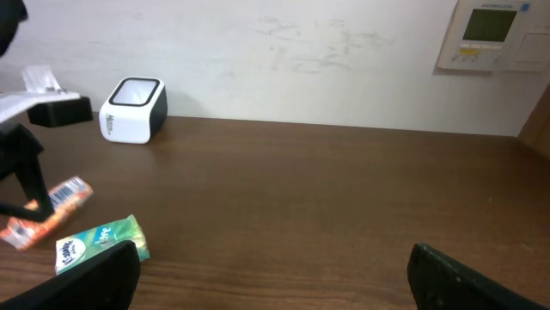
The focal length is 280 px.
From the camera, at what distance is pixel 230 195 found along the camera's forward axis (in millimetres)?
398

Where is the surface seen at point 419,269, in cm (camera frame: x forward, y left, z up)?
(8.9, -4.7, -3.7)

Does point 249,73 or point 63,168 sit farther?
point 249,73

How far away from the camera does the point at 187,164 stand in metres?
0.463

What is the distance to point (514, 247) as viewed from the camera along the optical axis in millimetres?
344

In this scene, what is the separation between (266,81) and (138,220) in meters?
0.381

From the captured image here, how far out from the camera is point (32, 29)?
550mm

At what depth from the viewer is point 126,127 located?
492 mm

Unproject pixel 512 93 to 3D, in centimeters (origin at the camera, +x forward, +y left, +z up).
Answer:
(61.4, -53.4, 13.4)

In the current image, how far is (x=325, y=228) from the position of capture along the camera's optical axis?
0.353m

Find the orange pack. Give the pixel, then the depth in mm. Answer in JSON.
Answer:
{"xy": [69, 201], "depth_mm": 311}

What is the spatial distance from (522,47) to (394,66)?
10.10 inches

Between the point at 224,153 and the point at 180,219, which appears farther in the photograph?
the point at 224,153

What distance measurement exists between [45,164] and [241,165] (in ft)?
1.002

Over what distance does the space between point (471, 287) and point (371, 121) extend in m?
0.614

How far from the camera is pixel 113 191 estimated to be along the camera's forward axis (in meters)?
0.389

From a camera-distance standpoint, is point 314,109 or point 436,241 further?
point 314,109

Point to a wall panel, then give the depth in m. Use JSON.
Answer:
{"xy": [493, 34], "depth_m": 0.555}

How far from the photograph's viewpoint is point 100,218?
13.47 inches
